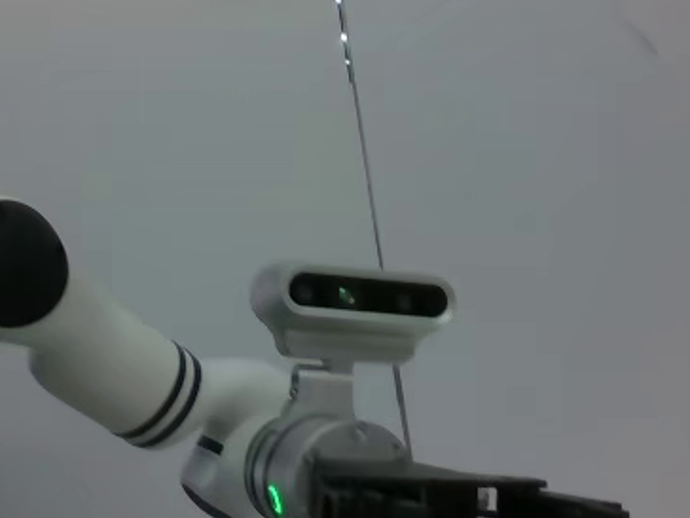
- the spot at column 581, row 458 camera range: 871 mm.
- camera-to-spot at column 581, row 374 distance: 868 mm.
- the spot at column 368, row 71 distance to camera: 829 mm.
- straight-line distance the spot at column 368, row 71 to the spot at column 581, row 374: 275 mm.
